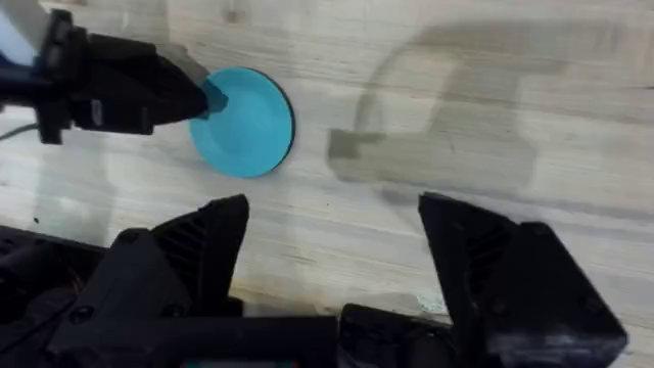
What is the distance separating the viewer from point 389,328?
419 mm

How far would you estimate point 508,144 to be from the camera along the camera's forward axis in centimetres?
35.2

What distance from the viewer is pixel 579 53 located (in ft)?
1.051

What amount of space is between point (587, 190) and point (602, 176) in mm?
18

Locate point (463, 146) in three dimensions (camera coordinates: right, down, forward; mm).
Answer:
(127, -31, 361)

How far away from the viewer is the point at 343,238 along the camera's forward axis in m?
0.413

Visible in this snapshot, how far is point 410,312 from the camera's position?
0.422 metres

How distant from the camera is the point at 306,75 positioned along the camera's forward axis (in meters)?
0.371

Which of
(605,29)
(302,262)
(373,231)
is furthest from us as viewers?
(302,262)

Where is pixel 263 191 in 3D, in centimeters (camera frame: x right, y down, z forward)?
(-7.6, 1.4, 41.6)

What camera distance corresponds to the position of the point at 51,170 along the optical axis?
0.464 meters

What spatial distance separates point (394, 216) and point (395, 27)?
186mm

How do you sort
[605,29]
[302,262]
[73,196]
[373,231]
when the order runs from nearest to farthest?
1. [605,29]
2. [373,231]
3. [302,262]
4. [73,196]

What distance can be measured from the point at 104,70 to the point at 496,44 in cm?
33.2

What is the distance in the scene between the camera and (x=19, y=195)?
1.593ft

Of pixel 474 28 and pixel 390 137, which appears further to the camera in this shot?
pixel 390 137

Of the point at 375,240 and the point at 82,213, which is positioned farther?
the point at 82,213

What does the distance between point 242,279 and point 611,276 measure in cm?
39.4

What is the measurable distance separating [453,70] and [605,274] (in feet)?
0.827

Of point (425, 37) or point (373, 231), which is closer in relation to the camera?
point (425, 37)

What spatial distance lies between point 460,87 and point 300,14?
0.165 metres

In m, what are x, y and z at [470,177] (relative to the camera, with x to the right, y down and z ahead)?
(0.137, -0.001, 0.367)

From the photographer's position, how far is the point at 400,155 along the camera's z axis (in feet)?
1.231
